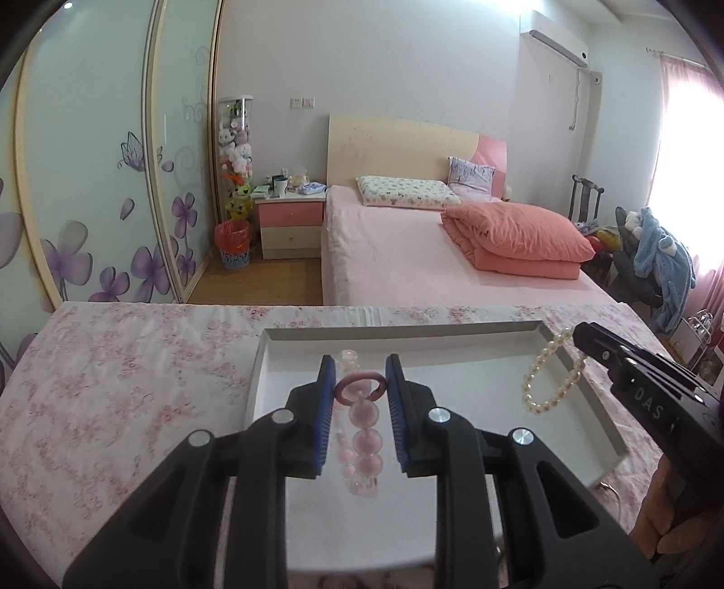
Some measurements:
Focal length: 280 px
What's the range from the camera to the bed located at (430,263)? Roughly 113.1 cm.
What's the range from the camera to the pink floral cloth located at (135,385)? Roughly 20.6 cm.
What's the range from the camera to the nightstand located at (292,222)? Roughly 178.0 cm.
